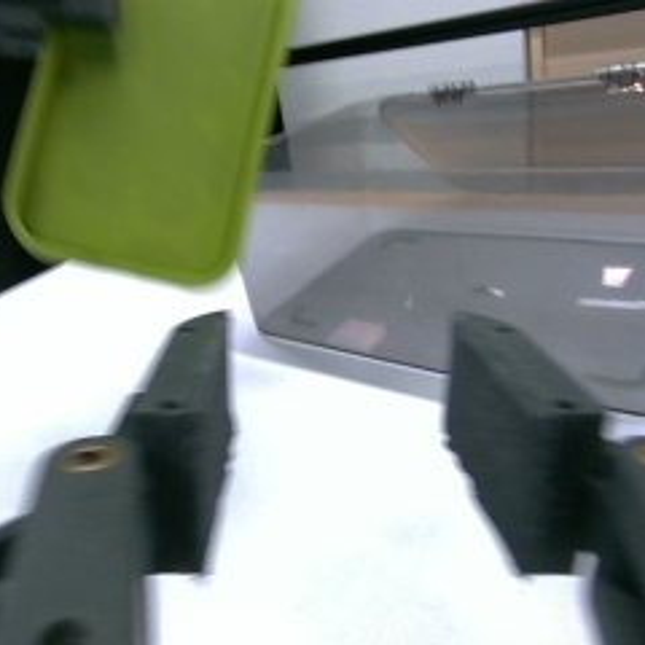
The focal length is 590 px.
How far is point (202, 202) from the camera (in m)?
0.191
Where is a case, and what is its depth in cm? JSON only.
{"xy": [143, 133], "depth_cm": 19.0}
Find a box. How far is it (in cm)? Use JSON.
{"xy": [528, 270], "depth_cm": 21.8}
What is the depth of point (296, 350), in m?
0.321
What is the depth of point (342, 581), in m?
0.188
